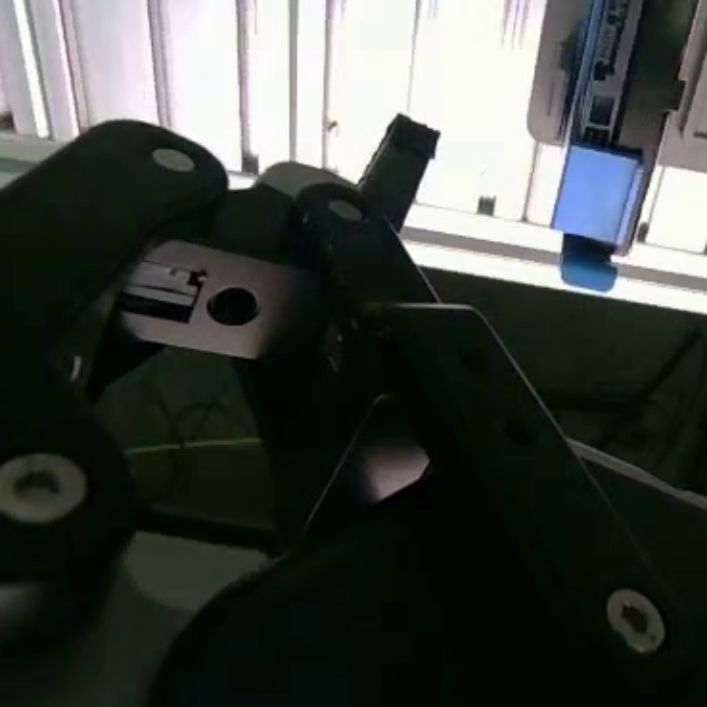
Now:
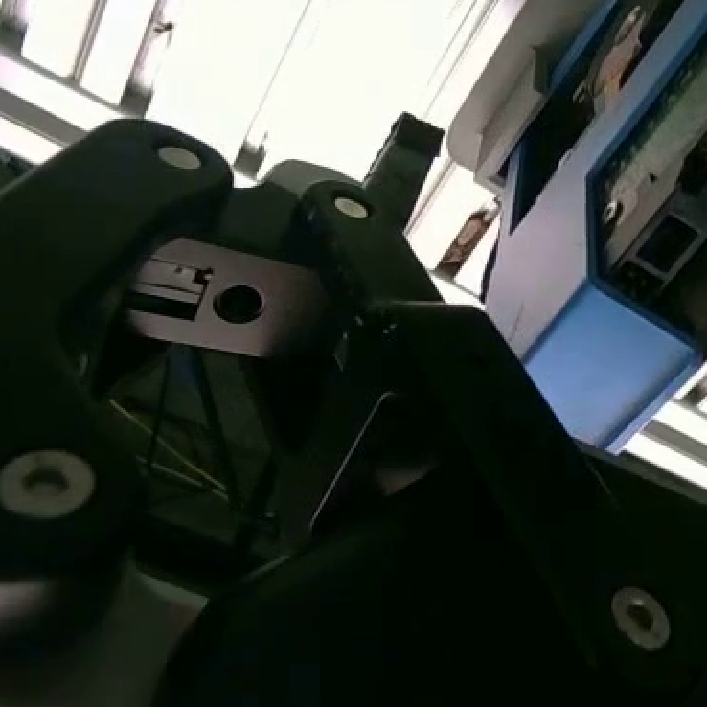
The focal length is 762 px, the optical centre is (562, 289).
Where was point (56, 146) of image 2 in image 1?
hidden
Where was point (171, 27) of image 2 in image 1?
[336, 124]
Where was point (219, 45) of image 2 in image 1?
[367, 121]
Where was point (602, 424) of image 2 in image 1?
[611, 220]
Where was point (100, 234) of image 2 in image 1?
on the gripper
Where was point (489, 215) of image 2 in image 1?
hidden
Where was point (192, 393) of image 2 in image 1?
hidden
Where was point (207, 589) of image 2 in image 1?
on the gripper
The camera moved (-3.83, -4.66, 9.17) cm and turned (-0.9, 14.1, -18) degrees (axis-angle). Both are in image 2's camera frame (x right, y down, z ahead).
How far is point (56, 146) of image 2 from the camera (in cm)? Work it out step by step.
Same point in image 1: hidden, so can't triangulate
Estimated depth ≈ 25.7 cm
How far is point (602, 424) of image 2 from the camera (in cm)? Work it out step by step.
Same point in image 1: (611, 220)
Lens distortion: small
Without the rotation = (611, 220) rotated by (0.9, -14.1, 18) degrees = (446, 196)
Parallax in y = 196 - 424 = -228 px
Pixels from centre = 196 - 289 = -93 px
Depth = (focal length * move down - pixels from centre * move ahead) / parallax = (762 * (-4.66) - (-93) * 9.17) / (-228) = (-3550.92 - (-852.81)) / (-228) = -2698.11 / (-228) = 11.8 cm
